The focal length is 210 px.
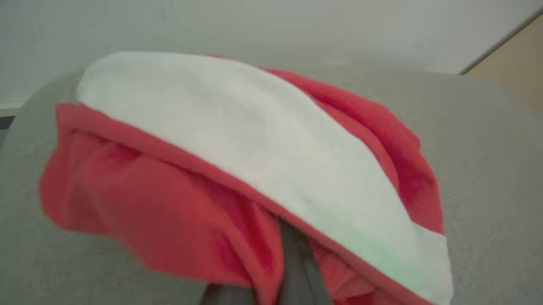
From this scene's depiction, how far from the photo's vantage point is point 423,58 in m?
0.585

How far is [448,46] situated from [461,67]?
0.177m

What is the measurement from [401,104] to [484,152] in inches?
3.46

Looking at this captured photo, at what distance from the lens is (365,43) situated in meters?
0.487

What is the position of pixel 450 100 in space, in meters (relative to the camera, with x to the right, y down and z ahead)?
(0.199, -0.077, 0.219)

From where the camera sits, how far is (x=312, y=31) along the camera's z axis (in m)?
0.421

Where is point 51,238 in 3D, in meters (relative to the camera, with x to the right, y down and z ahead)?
(-0.127, 0.040, 0.113)

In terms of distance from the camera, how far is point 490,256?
12.9cm

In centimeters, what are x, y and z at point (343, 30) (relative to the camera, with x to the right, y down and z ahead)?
(15.9, -30.4, 43.8)

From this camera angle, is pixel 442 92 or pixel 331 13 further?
pixel 331 13

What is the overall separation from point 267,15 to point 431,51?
519mm

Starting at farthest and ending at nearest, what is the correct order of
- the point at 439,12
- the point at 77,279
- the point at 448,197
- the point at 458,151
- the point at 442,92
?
the point at 439,12, the point at 442,92, the point at 458,151, the point at 448,197, the point at 77,279

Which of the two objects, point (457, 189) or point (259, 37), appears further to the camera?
point (259, 37)

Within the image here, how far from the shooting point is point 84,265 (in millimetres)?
102

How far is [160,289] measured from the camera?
0.318ft

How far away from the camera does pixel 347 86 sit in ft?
0.625

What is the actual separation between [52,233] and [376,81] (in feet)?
0.934

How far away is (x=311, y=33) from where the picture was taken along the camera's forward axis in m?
0.424

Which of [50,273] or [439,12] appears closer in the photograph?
[50,273]

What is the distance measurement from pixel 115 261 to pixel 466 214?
0.221m

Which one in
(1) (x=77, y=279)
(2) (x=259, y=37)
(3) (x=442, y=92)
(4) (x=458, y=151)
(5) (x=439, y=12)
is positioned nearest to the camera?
(1) (x=77, y=279)

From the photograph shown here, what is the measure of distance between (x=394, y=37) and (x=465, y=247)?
21.81 inches

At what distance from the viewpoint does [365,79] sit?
20.7 centimetres
